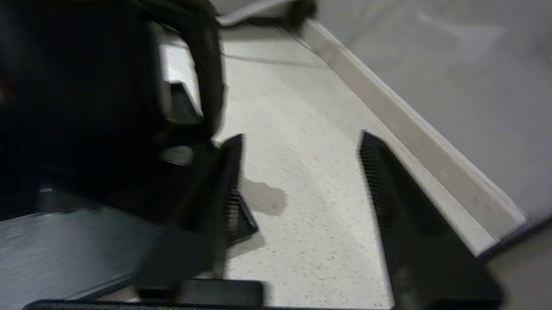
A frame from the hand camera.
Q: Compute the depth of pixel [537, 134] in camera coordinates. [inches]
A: Approximately 12.8 in.
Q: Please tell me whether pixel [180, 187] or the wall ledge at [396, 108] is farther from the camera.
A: The wall ledge at [396, 108] is the more distant one.
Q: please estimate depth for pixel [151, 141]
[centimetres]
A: 26.7 cm from the camera.
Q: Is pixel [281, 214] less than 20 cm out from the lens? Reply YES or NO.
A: NO
